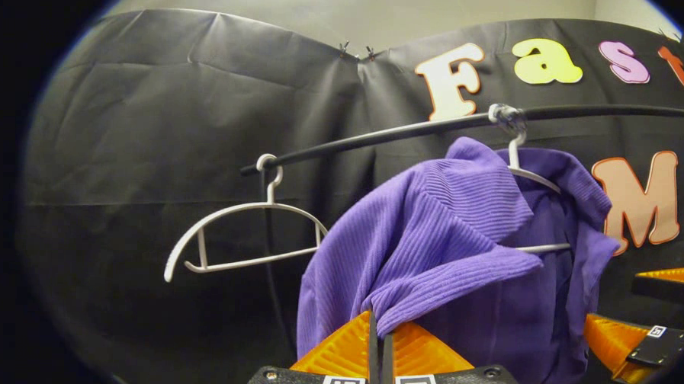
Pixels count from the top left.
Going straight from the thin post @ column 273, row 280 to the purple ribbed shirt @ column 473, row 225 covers 34 cm.
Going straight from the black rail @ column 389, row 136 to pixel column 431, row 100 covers 60 cm.
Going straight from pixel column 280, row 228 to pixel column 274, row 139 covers 26 cm.
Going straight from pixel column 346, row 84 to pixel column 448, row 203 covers 93 cm.
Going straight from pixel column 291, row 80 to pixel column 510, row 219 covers 78 cm.
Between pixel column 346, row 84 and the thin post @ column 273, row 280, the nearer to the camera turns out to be the thin post @ column 273, row 280.
